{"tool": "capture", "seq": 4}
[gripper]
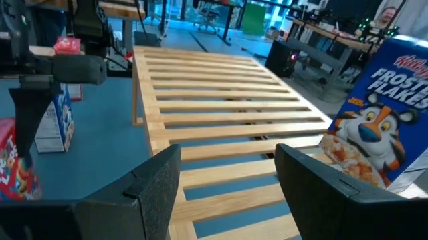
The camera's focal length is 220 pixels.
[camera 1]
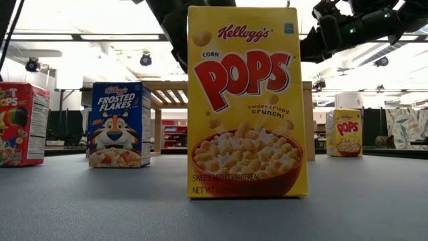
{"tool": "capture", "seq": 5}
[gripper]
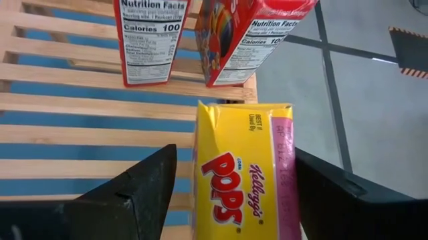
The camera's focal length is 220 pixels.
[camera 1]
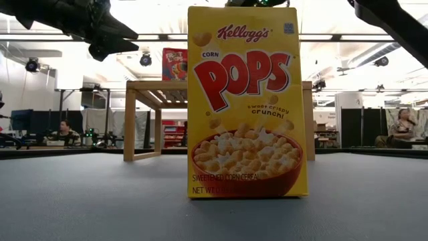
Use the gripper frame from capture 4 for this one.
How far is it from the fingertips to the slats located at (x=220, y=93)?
Around 200 millimetres, I'd say.

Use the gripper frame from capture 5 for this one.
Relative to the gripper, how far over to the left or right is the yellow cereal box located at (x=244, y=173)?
2 millimetres right, more or less.

